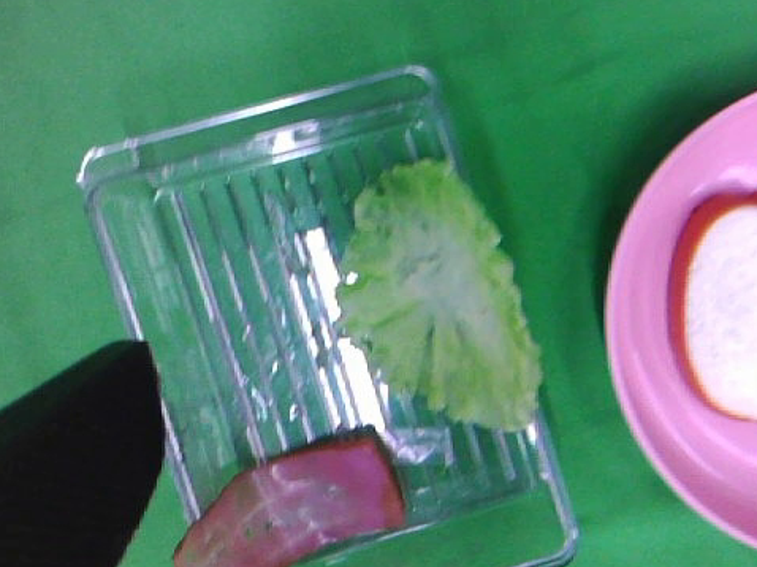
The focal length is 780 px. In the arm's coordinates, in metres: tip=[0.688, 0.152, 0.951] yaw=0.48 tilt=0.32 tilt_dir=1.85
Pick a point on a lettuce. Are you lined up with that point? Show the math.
Lettuce: pixel (428, 292)
Where the gripper would land: (429, 236)
Error right in the image ≈ 0.000 m
Error up in the image ≈ -0.024 m
Image right, in the arm's axes = (cos(yaw), sin(yaw)) = (cos(0.48), sin(0.48)) = (0.887, 0.462)
Image up, in the arm's axes = (-sin(yaw), cos(yaw)) = (-0.462, 0.887)
Move = error right · image right + error up · image up = 0.000 · (0.887, 0.462) + (-0.024) · (-0.462, 0.887) = (0.011, -0.021) m
Goal = tip + move = (0.688, 0.152) + (0.011, -0.021) = (0.699, 0.131) m
Length of the move = √(0.011² + (-0.021)²) = 0.024 m
Lined up (within 0.02 m)? 0.024 ≥ 0.02, so no
